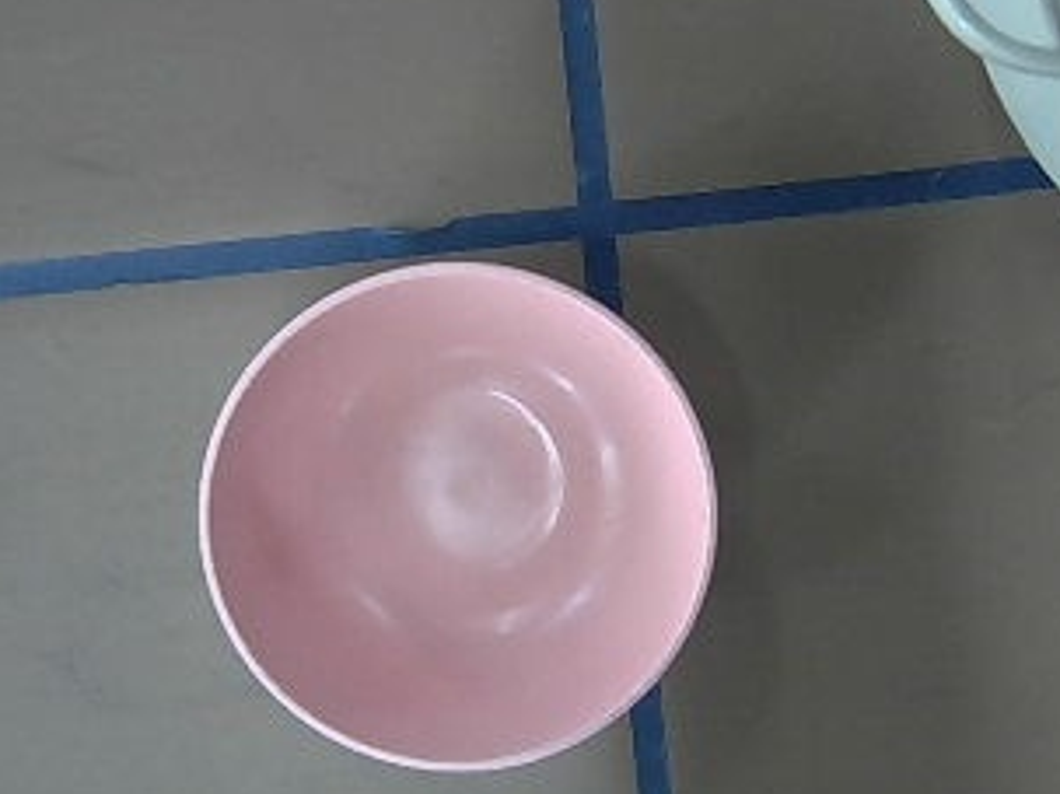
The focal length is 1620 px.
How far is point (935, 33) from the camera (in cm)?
46.2
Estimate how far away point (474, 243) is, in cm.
46.5
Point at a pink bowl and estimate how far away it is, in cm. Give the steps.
Location: (453, 480)
Edge pixels: (201, 515), (711, 515)
Apparent size = 711 − 201 = 510 px
Actual size ≈ 13.3 cm
Depth = focal length × actual size ÷ apparent size = 1620 × 13.3 ÷ 510 = 42.2 cm
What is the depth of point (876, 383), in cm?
47.3
